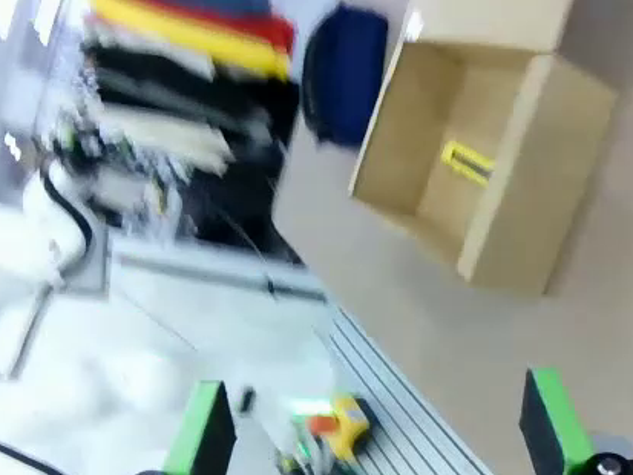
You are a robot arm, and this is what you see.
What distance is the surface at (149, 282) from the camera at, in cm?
119.5 cm.

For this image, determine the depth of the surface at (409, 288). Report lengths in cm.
The surface at (409, 288) sits about 62.4 cm away.

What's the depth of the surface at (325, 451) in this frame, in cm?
92.5 cm or so.

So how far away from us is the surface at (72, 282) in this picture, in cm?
Approximately 109.6 cm.

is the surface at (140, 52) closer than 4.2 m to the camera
yes

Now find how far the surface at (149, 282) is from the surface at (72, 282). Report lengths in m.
Around 0.175 m.

